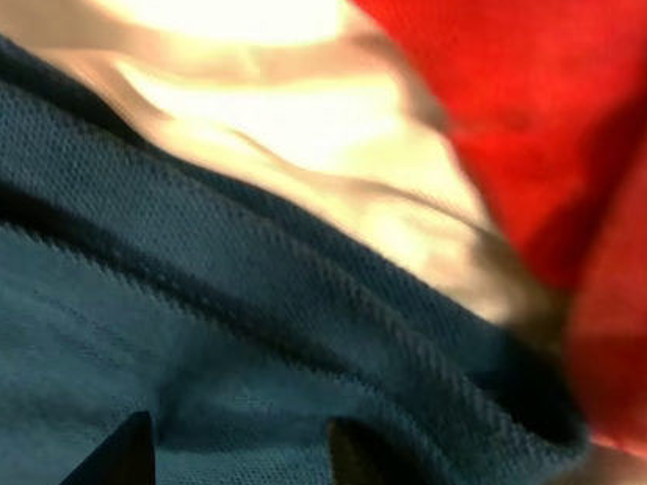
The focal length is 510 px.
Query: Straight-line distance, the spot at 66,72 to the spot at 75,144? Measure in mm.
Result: 12
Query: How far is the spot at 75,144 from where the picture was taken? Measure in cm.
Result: 7.7
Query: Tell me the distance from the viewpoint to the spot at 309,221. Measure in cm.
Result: 8.3
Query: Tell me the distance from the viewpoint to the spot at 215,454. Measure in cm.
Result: 9.6
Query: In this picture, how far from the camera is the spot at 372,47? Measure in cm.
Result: 7.2
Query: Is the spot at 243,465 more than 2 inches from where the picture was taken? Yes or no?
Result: yes
